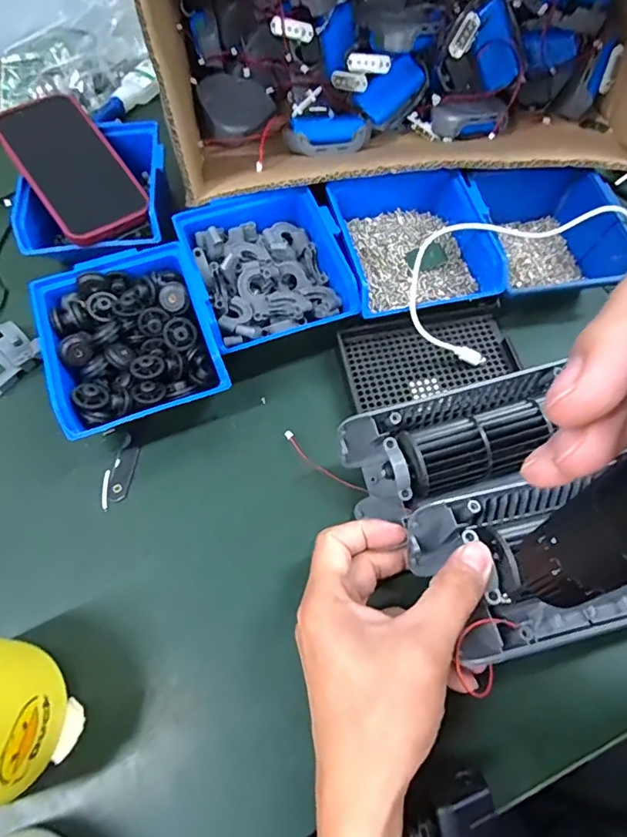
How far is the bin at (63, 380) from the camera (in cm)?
39.0
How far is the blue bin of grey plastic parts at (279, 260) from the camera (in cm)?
41.3
